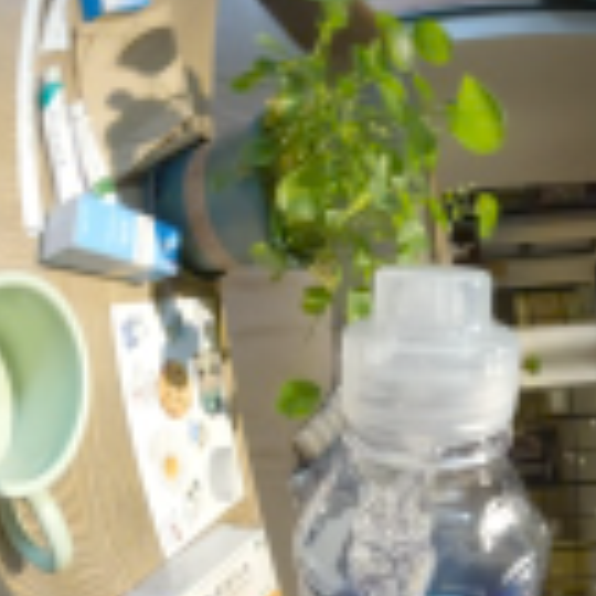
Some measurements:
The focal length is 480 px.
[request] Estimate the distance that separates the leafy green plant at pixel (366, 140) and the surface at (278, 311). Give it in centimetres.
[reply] 79.9 cm
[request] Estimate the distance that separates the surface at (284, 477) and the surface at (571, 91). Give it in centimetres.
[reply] 200.2 cm
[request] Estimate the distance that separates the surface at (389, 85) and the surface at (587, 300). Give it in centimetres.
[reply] 636.3 cm
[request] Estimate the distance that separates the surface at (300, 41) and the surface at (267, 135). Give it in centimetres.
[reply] 109.3 cm
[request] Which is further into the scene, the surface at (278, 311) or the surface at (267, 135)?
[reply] the surface at (278, 311)
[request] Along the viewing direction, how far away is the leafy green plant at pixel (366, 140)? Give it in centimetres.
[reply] 35.9 cm
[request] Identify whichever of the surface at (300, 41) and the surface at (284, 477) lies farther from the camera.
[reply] the surface at (300, 41)
